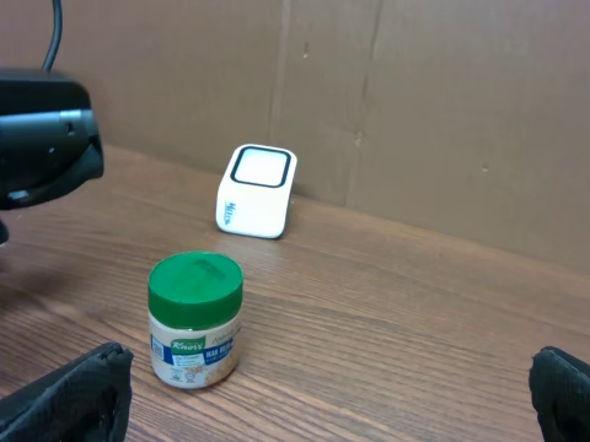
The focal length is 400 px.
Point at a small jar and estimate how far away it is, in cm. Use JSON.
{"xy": [194, 287], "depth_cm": 26.9}
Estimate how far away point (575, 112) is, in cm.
52.0
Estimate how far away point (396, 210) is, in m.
0.642
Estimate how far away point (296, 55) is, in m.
0.599
